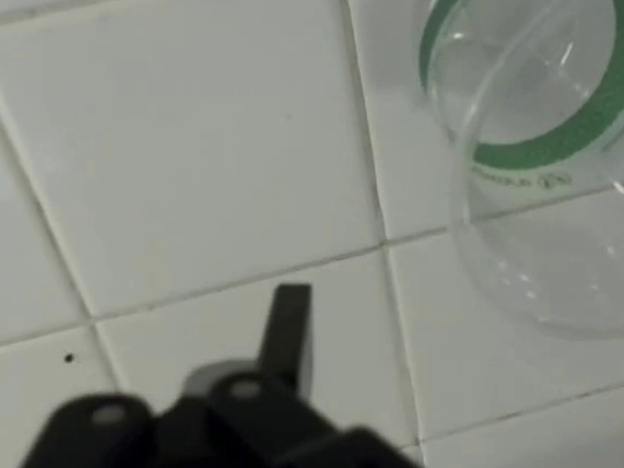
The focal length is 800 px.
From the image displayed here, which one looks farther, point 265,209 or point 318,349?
point 318,349

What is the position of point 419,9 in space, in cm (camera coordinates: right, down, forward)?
(3.5, -7.3, 25.7)

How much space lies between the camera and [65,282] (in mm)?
289

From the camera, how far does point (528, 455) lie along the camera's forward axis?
381 mm

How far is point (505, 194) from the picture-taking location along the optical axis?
30.0 centimetres

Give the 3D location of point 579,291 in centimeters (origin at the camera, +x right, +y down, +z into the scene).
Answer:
(11.3, 2.4, 33.1)

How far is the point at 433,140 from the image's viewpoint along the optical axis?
0.28 m

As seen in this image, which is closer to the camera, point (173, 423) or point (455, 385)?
point (173, 423)

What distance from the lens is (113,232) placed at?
0.28m

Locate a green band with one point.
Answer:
(581,126)

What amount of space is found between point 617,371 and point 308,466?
0.998 ft

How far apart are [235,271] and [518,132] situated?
4.55 inches

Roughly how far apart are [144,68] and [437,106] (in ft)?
0.32

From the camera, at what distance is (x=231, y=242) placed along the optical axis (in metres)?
0.29

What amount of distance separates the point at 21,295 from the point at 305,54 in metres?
0.13

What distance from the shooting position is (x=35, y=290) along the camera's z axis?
28.8 centimetres

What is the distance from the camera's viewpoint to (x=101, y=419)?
0.364ft

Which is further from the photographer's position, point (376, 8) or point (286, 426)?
point (376, 8)
